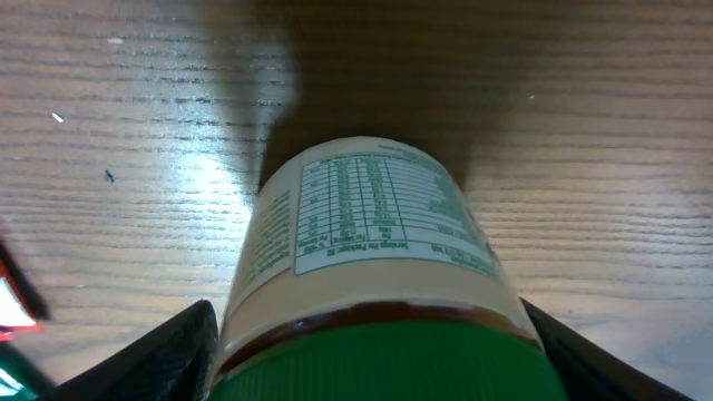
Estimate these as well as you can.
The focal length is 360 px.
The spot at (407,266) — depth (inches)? roughly 2.4 in
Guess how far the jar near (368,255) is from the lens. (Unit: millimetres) roughly 62 mm
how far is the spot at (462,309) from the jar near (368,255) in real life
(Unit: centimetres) roughly 1.7 cm
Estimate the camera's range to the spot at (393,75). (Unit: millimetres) roughly 94 mm
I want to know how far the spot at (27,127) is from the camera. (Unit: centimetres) roughly 9.6 cm
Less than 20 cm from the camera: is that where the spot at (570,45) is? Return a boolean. true
